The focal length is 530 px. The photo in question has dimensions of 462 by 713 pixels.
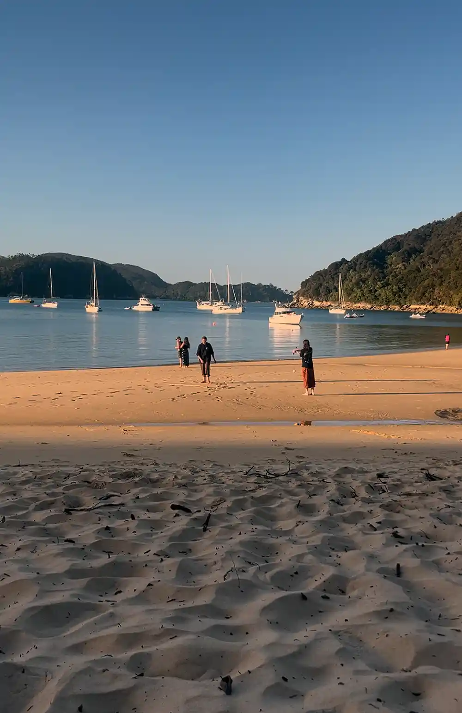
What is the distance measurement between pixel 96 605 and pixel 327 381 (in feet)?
65.2

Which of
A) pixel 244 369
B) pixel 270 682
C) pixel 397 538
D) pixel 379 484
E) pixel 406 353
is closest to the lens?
pixel 270 682

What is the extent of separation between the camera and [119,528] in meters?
4.68

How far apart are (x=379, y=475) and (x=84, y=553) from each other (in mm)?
4406

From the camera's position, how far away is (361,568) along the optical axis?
386 cm

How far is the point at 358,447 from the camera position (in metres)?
10.3

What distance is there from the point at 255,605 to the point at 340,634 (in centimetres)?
57

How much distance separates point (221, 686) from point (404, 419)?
43.4ft

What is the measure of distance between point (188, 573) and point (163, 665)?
108 cm

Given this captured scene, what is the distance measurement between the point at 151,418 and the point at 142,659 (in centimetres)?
1192

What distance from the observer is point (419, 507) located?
546cm

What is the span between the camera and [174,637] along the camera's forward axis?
114 inches

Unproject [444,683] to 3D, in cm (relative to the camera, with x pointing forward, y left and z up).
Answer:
(255, -103, -158)

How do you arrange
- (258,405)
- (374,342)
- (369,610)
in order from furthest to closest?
(374,342) > (258,405) > (369,610)

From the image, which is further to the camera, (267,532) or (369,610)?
(267,532)

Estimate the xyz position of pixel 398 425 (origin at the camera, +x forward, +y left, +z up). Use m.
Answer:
(13.74, -4.38, -1.79)

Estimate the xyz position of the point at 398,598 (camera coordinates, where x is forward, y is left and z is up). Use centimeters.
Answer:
(340, -108, -156)

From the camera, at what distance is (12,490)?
607 cm

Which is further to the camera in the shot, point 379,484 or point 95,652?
point 379,484

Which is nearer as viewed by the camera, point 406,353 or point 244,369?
point 244,369

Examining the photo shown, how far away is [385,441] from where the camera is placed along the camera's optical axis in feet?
36.6

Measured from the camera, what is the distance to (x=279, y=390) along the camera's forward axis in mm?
19719

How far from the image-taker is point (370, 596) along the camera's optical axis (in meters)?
3.45
